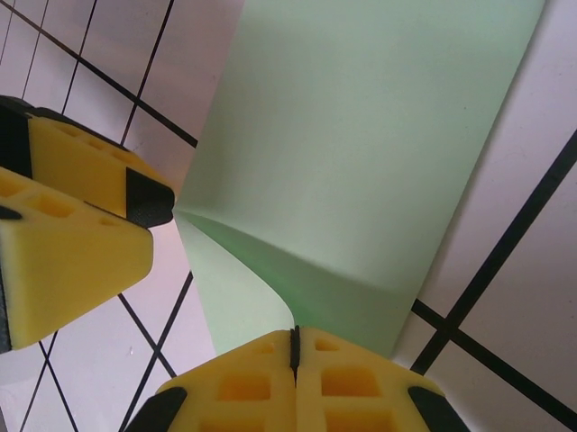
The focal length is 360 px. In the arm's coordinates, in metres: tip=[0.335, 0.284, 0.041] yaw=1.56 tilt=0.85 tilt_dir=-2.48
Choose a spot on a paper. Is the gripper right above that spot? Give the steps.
Paper: pixel (355, 108)
Spot straight below the gripper: (345, 336)
Offset right in the picture ≈ 0.010 m
Offset up in the picture ≈ 0.074 m
Picture right, in the arm's axes = (cos(yaw), sin(yaw)) = (cos(1.56), sin(1.56)) = (0.011, 1.000)
Picture up, in the arm's axes = (-sin(yaw), cos(yaw)) = (-1.000, 0.011)
Move = offset right · picture right + offset up · picture up = 0.010 · (0.011, 1.000) + 0.074 · (-1.000, 0.011) = (-0.074, 0.011) m
Goal = tip + move = (0.335, 0.284) + (-0.074, 0.011) = (0.261, 0.295) m
Distance to move = √((-0.074)² + 0.011²) = 0.075 m
Lined up (within 0.02 m)? 0.075 ≥ 0.02, so no
